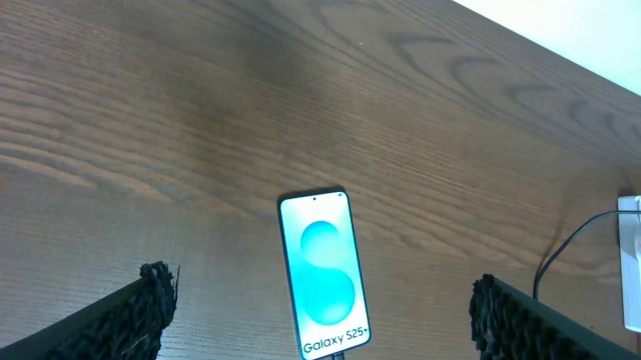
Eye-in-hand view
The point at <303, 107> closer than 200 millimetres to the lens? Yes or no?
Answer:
no
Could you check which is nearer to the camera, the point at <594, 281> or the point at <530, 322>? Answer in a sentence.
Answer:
The point at <530, 322> is closest.
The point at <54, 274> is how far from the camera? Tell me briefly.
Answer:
251 millimetres from the camera.
